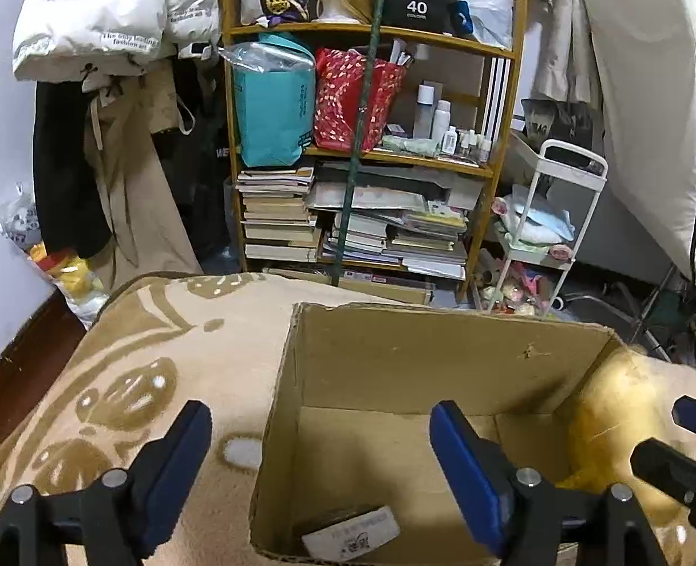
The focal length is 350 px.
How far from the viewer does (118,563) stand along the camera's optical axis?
0.120 ft

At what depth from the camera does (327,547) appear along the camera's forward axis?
0.580 ft

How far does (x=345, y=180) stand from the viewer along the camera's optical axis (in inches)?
36.75

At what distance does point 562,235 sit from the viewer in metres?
0.769

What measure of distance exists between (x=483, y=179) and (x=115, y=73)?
3.082 feet

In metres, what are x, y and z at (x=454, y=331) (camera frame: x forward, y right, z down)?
(0.220, 0.069, 0.031)

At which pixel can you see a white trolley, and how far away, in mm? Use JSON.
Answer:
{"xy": [550, 226], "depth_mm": 775}

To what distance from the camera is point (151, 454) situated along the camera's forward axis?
0.070 metres

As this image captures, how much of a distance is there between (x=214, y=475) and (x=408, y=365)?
0.162 m

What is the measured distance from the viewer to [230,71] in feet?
2.244

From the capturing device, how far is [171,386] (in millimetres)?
278

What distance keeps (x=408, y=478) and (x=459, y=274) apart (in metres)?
0.849

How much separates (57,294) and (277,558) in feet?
3.973

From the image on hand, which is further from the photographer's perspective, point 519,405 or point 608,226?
point 608,226

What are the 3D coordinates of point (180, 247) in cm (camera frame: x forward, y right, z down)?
(89.3, -45.9, -10.6)

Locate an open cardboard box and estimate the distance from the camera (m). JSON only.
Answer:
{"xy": [418, 352], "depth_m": 0.229}

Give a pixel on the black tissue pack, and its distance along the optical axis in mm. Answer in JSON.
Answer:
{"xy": [351, 530], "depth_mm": 187}

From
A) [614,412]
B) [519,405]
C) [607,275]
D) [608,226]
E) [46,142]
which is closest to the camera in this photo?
[614,412]

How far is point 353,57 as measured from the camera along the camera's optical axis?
0.687 meters

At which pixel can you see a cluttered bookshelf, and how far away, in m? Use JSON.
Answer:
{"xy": [372, 169], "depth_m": 0.899}

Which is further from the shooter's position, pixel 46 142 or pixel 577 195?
pixel 577 195
